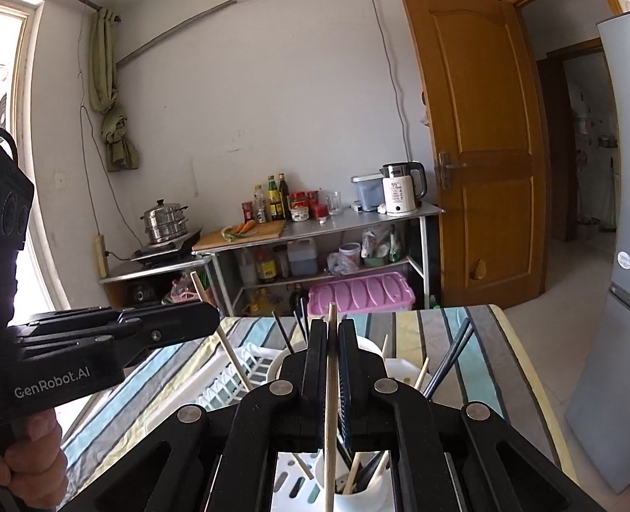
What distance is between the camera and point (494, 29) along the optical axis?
1.041 m

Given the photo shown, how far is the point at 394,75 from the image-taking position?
4.860ft

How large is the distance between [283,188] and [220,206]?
409mm

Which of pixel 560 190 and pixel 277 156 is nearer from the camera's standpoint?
pixel 277 156

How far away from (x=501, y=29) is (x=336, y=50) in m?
1.005

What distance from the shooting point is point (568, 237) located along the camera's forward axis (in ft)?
7.332

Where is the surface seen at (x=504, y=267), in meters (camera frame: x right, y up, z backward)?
(1.117, -0.073, -1.492)

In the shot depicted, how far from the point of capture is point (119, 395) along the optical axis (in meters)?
0.446

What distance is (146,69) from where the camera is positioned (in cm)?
142.5

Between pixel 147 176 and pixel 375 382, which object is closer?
pixel 375 382

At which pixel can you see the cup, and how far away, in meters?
(369,496), 0.197 meters

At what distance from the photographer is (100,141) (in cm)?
137.2

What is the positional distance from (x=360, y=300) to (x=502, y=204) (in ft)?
3.100

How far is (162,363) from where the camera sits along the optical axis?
1.800 ft

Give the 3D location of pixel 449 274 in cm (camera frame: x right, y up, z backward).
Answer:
(73.0, -10.3, -149.2)

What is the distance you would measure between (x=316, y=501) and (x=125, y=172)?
80.70 inches

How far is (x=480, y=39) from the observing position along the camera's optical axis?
1.073m

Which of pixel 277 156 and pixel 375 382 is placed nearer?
pixel 375 382
